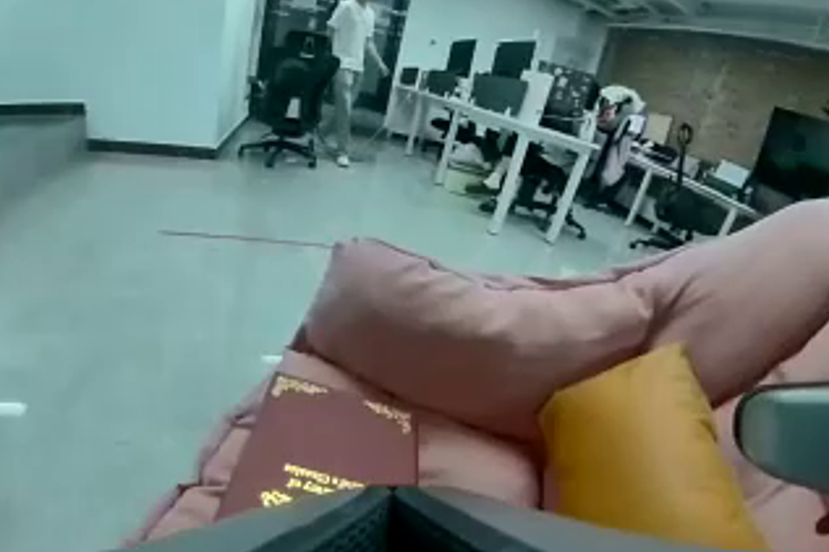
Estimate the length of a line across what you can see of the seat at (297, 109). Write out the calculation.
Physical span ≈ 44.8 cm
Endpoints: (259, 101), (321, 115)
Span in the image = √((321 - 259)² + (115 - 101)²) = 64 px
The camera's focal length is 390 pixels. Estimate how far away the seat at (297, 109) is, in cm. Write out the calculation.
Depth = focal length · physical span / span in the image = 390 · 44.8 / 64 = 273.0 cm
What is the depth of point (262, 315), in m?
1.321
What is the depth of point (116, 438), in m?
0.789
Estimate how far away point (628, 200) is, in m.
4.215
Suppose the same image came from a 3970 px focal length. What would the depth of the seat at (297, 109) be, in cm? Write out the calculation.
Depth = focal length · physical span / span in the image = 3970 · 44.8 / 64 = 2779.0 cm
